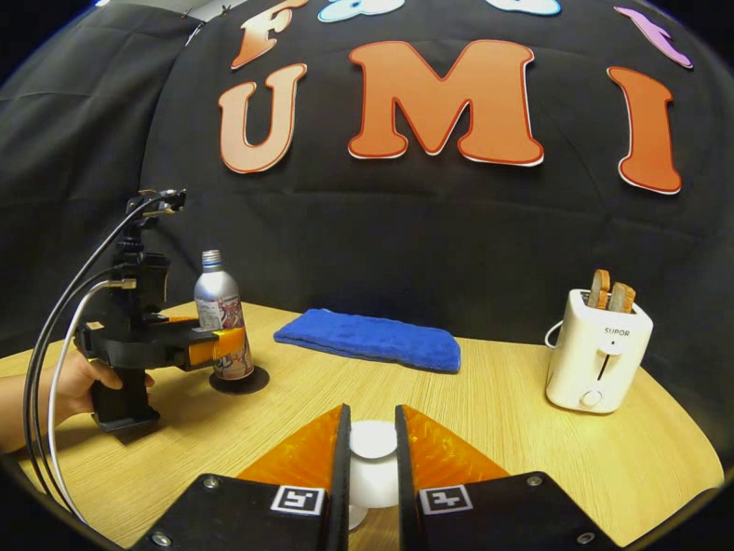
### Of the spot at pixel (449, 181) and the spot at pixel (154, 363), which lies nearer to the camera?
spot at pixel (154, 363)

### Please report the distance between the lens and the spot at pixel (192, 286). Use cm. No need to be exact. Leave out the unit.
87

### I want to know how far the spot at pixel (236, 404) is from the camera. Use cm. No need to be exact. Leave out the unit.
36

### Tell me how far into the scene the spot at pixel (473, 363) sits, measured from the camera. Use cm. No need to be exact. Leave out the unit.
51

### The spot at pixel (528, 259) — depth? Use cm. No need to be exact. Leave out the unit.
50

